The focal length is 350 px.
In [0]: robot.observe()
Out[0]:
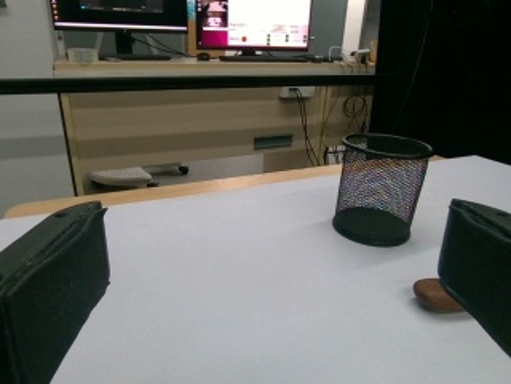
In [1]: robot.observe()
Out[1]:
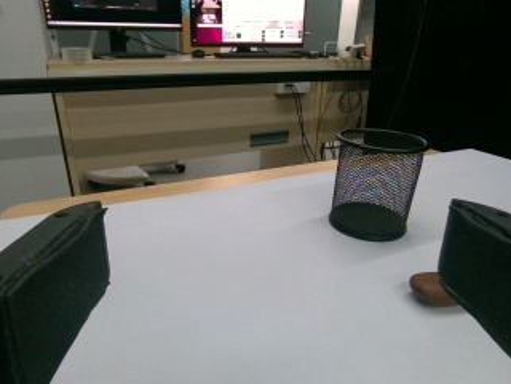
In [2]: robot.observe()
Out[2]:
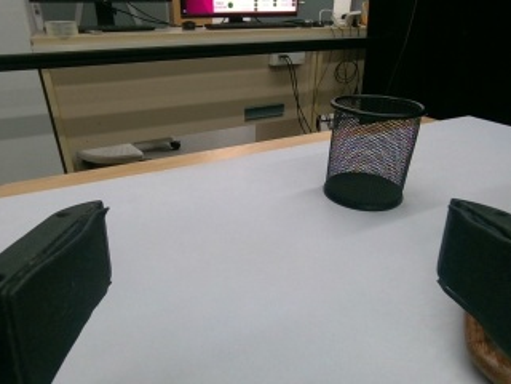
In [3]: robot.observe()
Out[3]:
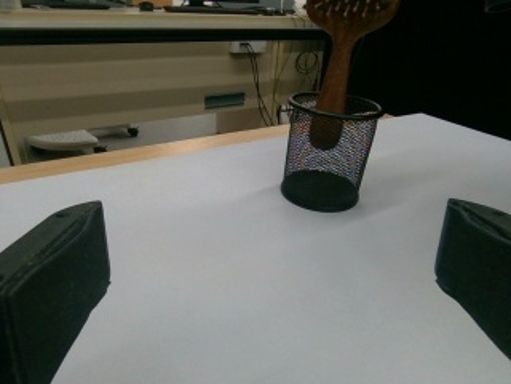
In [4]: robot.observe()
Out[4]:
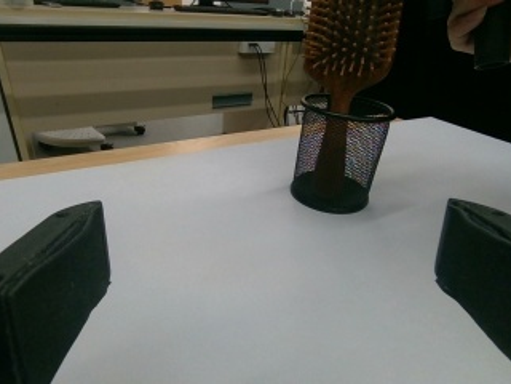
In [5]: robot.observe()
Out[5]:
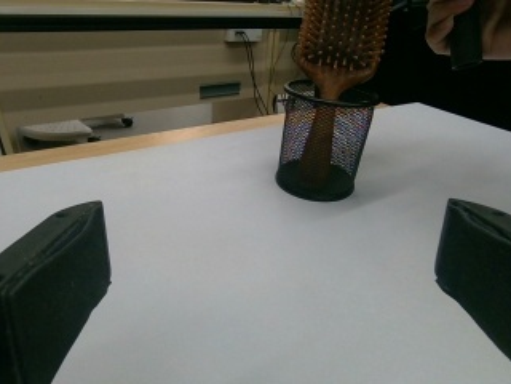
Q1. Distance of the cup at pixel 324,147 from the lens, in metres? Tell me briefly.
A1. Depth: 0.32 metres.

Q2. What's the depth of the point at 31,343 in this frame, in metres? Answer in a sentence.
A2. I'd say 0.06 metres.

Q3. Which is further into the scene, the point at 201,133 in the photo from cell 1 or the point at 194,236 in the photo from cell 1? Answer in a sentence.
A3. The point at 201,133 in the photo from cell 1, it's more distant.

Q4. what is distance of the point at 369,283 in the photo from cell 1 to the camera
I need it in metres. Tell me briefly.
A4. 0.30 metres or so.

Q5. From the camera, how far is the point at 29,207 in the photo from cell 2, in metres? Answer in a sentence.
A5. The point at 29,207 in the photo from cell 2 sits about 0.35 metres away.

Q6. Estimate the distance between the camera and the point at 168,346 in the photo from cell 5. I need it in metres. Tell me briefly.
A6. Approximately 0.19 metres.

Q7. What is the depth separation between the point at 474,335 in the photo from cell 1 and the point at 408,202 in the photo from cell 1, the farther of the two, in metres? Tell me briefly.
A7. Roughly 0.11 metres farther from the camera.

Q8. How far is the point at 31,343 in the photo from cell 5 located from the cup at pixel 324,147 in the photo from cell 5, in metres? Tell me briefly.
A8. ~0.29 metres

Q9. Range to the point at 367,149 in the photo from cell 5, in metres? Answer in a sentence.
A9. I'd estimate 0.46 metres.

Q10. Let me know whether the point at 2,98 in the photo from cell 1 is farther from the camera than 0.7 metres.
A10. Yes

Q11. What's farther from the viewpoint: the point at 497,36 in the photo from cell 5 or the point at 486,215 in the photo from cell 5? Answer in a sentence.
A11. The point at 497,36 in the photo from cell 5 is deeper.

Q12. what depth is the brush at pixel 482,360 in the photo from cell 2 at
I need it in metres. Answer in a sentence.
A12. The camera is 0.19 metres from the brush at pixel 482,360 in the photo from cell 2.

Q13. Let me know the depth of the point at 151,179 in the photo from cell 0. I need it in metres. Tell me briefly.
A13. Estimated at 1.94 metres.

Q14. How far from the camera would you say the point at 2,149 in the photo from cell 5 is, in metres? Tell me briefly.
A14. 1.18 metres from the camera.

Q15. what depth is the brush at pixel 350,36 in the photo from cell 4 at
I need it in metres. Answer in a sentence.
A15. I'd say 0.31 metres.

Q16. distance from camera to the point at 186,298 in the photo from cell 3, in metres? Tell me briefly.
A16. Roughly 0.23 metres from the viewpoint.

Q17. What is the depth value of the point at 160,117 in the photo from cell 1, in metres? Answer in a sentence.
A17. That's 1.41 metres.

